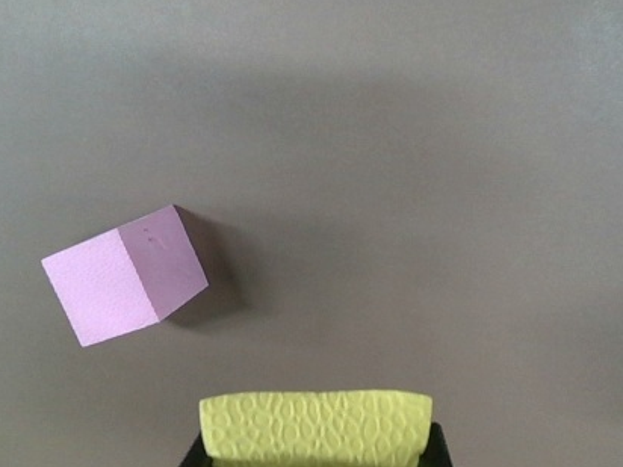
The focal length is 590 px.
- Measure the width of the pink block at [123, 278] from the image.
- approx. 2.3 in
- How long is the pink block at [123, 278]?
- approx. 3.4 in
